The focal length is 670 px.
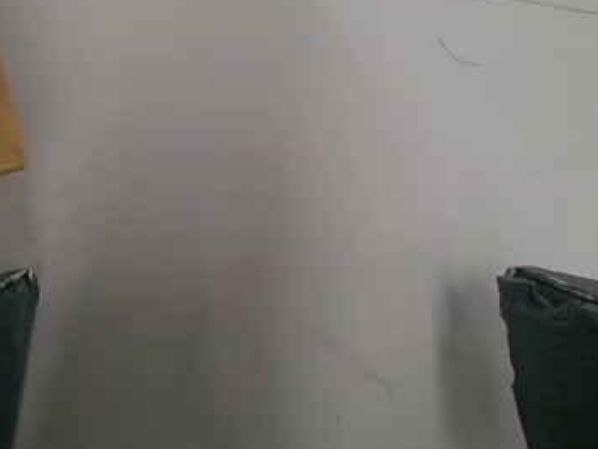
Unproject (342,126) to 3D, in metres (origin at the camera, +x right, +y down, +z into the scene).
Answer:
(0.008, -0.019, 0.134)

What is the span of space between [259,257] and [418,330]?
0.093 feet

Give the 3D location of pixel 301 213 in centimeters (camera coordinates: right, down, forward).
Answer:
(0.0, -0.2, 12.0)

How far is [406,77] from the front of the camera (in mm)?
146

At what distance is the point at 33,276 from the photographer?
101 millimetres

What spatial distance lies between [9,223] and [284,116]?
56 millimetres

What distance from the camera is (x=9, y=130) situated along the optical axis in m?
0.09

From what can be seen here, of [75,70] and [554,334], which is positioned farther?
[75,70]

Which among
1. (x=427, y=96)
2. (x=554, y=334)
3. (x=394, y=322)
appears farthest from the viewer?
(x=427, y=96)

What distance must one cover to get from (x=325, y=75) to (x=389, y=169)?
0.086 ft

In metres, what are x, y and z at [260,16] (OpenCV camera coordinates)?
(-0.009, -0.046, 0.148)

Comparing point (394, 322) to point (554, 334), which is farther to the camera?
point (394, 322)

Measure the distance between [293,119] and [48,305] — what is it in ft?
0.19

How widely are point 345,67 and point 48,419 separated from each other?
9.2cm

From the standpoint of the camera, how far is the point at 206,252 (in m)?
0.11

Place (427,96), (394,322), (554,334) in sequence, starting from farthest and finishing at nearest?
(427,96) → (394,322) → (554,334)

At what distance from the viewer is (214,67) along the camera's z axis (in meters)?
0.14

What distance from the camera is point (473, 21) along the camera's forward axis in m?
0.16

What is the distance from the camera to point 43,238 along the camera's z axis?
0.10 meters

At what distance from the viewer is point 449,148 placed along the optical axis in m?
0.14

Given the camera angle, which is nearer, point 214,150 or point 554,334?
point 554,334

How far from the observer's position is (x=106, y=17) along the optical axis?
137 mm
